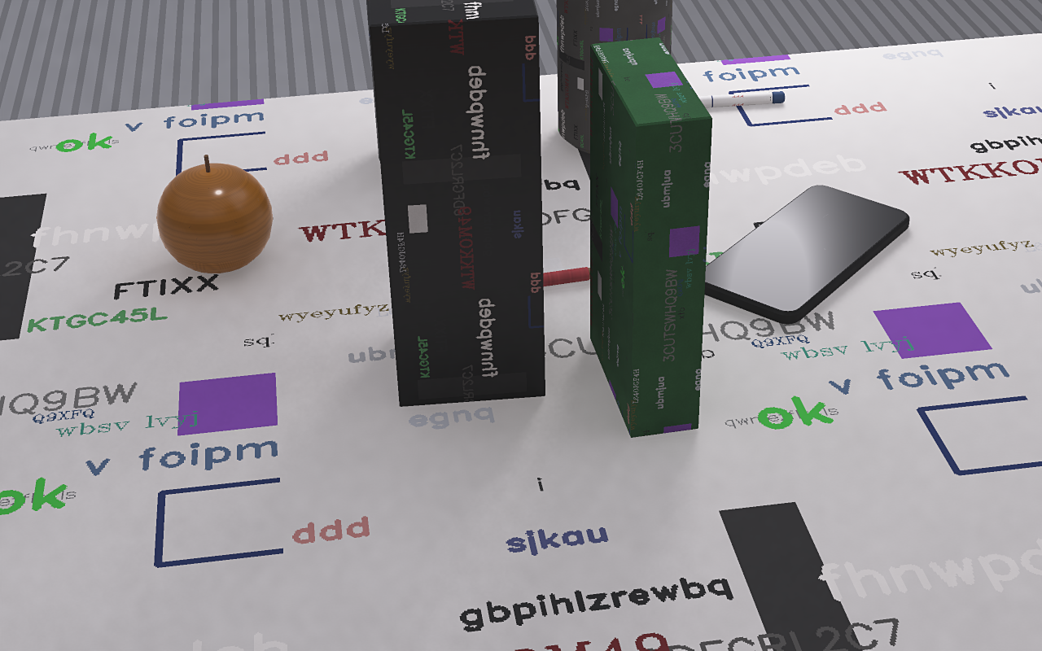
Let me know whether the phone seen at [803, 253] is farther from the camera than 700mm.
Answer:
yes
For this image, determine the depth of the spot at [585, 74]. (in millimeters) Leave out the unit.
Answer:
1035
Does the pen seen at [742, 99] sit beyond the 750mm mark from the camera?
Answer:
yes
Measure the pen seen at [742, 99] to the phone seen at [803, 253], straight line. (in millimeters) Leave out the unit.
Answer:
209
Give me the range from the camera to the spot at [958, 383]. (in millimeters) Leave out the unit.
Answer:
849
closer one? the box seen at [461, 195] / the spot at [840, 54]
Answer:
box seen at [461, 195]
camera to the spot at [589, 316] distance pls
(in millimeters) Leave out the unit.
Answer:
910
